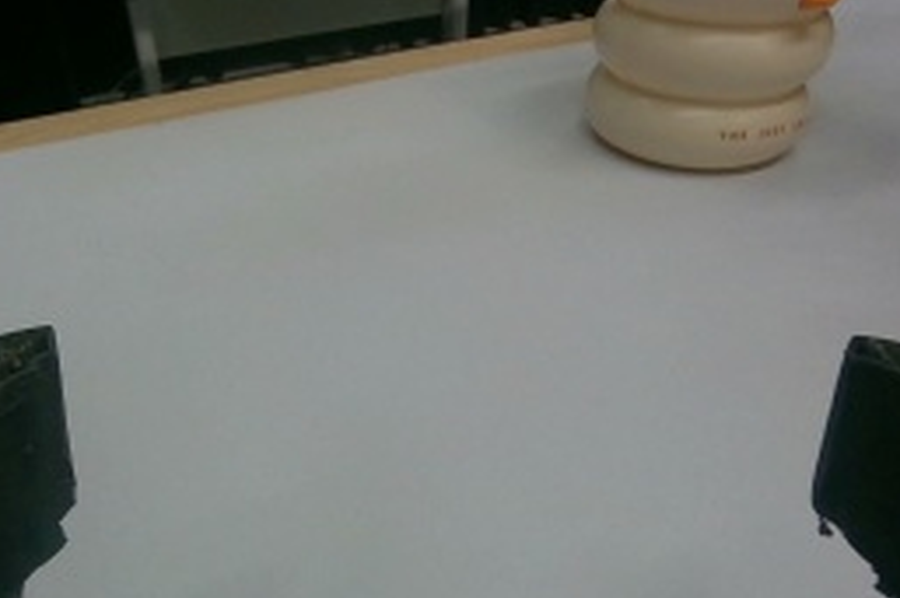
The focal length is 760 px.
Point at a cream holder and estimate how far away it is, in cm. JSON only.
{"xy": [712, 26], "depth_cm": 31.0}
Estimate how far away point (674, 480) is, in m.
0.207
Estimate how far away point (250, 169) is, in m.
0.365
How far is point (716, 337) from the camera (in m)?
0.254
